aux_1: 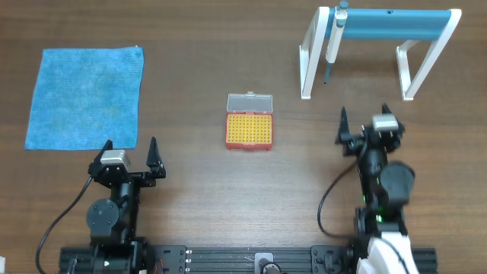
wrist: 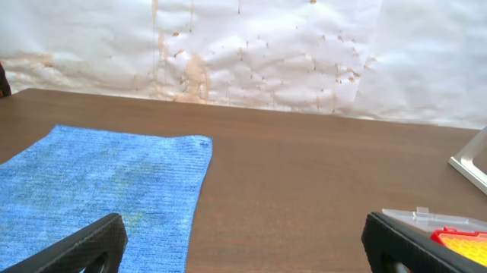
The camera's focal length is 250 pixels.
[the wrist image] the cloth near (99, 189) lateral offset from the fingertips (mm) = left: 201
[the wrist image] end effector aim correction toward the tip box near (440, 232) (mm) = right: 191 / down: 116
